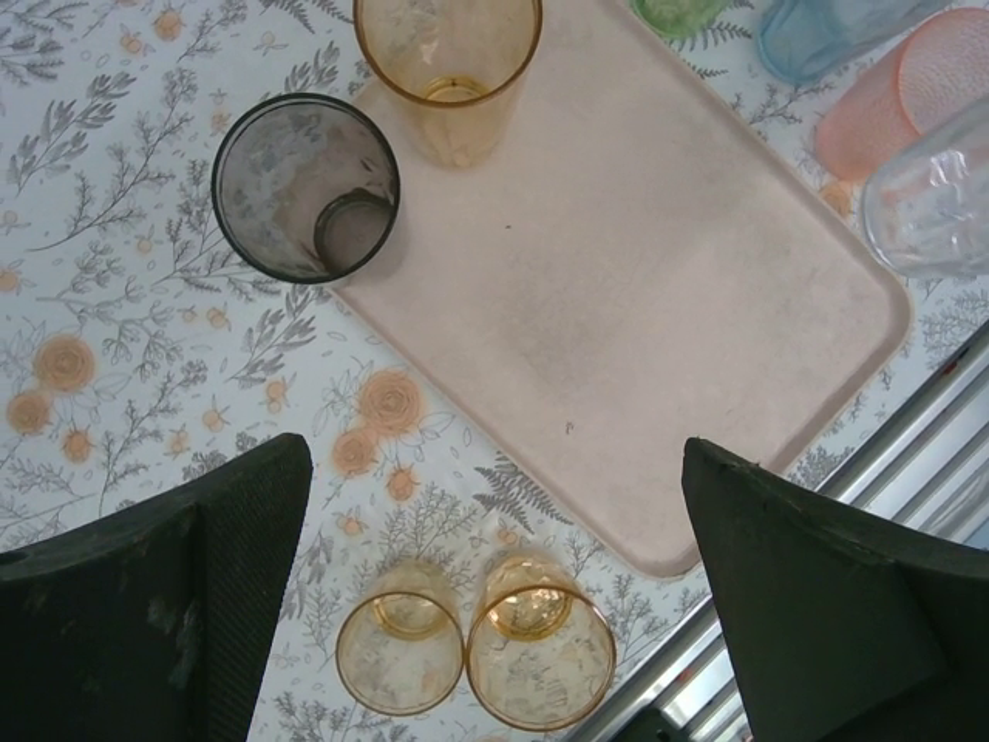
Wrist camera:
Report fingertip-to-flowery table cover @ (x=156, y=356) range.
I'd put it at 34.3 centimeters.

Tell me the distance from the camera to the tray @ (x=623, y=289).
I'd estimate 41.1 centimeters.

Sideways adjustment for the tray?
8.7 centimeters right to line up with the tray.

